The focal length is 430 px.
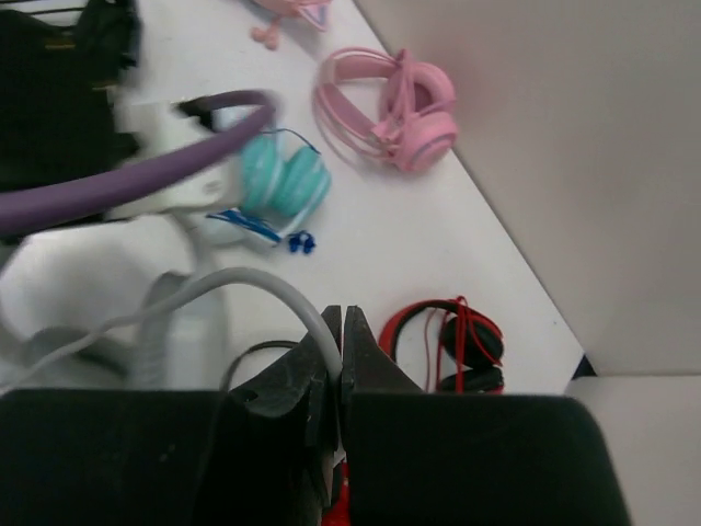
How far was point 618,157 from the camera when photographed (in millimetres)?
568

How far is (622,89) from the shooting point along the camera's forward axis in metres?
0.517

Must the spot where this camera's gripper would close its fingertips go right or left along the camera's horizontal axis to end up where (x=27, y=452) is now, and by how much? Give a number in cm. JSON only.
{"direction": "left", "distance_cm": 1.8}

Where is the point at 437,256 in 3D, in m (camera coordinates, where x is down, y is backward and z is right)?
(-0.005, -0.676, 0.121)

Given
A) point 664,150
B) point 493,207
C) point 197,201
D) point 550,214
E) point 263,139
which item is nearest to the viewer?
point 197,201

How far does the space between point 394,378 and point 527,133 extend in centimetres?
63.6

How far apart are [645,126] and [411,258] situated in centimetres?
34.3

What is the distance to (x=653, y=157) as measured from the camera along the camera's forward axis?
539 mm

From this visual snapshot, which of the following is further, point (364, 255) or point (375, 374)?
point (364, 255)

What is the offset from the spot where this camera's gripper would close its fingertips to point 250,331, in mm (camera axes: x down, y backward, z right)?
(64, -352, -122)

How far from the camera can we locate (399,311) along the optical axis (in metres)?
0.614

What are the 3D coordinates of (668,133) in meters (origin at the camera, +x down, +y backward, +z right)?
(-0.153, -0.512, 0.372)

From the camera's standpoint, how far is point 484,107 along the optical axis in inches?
25.82

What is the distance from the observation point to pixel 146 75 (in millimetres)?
501

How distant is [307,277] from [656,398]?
597mm

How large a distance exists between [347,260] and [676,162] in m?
0.430

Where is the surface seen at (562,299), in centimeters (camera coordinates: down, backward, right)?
(7.2, -77.9, 36.8)

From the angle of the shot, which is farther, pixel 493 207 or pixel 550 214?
pixel 493 207

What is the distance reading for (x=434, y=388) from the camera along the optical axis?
2.029ft

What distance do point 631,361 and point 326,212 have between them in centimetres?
60.1

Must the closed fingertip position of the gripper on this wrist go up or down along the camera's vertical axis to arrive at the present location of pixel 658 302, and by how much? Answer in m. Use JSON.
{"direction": "down", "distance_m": 0.047}

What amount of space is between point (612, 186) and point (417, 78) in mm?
314

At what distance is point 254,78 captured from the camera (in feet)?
1.885

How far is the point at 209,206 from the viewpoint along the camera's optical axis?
228 millimetres

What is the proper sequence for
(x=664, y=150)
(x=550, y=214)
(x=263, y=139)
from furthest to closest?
(x=550, y=214)
(x=664, y=150)
(x=263, y=139)

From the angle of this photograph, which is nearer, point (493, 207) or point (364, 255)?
point (364, 255)

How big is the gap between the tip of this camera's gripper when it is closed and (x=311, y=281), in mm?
410
